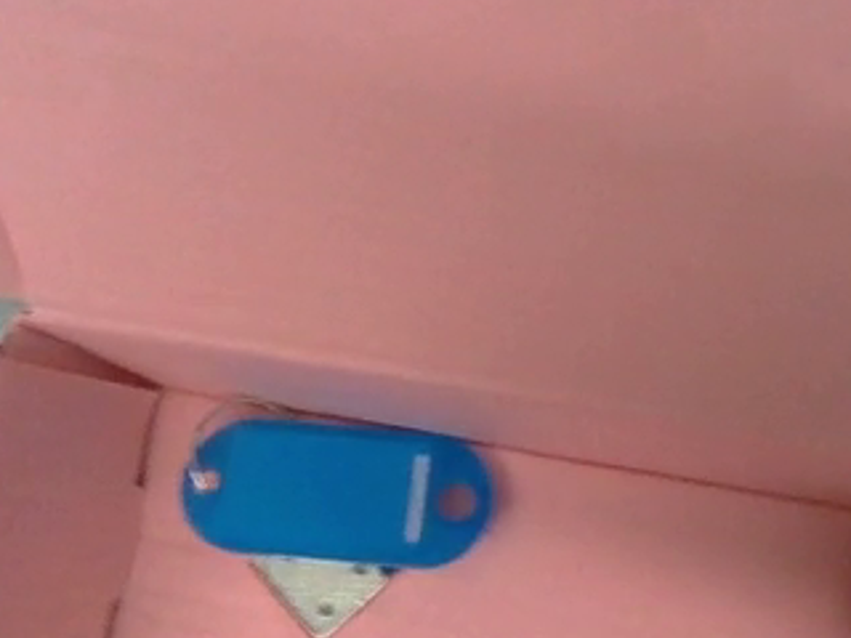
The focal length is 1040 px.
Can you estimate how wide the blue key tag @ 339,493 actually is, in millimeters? 21 mm
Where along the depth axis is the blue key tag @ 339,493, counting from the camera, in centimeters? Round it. 16 cm
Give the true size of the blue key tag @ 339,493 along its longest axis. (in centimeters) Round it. 5 cm
